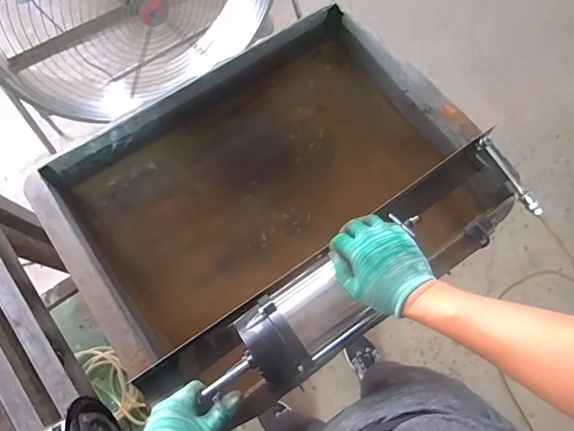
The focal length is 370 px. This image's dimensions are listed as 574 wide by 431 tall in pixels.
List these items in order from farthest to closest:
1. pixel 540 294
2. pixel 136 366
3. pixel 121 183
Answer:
1. pixel 540 294
2. pixel 121 183
3. pixel 136 366

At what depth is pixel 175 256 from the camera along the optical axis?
2.684ft

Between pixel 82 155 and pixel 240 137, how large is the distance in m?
0.33

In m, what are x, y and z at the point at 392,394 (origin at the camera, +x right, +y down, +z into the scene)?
(0.153, 0.259, 0.514)

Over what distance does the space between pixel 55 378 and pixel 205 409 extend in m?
0.28

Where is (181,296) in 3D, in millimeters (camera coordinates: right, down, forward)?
(-230, 178, 799)

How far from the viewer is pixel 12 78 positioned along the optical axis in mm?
915

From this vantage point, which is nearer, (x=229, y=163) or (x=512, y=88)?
(x=229, y=163)

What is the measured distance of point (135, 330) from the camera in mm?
609

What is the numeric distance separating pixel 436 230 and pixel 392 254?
1.522 ft

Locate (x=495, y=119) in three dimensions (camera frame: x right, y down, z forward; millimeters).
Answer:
(920, -416, 1674)

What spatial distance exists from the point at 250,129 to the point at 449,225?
514 mm

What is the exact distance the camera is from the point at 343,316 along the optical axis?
1.681 feet

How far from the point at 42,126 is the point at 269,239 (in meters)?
1.19

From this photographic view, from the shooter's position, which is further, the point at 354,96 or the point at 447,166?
the point at 354,96

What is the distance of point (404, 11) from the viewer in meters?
1.87

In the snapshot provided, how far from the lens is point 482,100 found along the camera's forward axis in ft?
5.61

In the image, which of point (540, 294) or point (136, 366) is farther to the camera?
point (540, 294)

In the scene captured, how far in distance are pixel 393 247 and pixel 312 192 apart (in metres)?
0.42

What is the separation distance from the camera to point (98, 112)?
3.571ft

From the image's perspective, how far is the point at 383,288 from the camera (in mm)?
463

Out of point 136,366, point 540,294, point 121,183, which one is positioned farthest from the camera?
point 540,294

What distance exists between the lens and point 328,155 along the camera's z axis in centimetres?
92.0
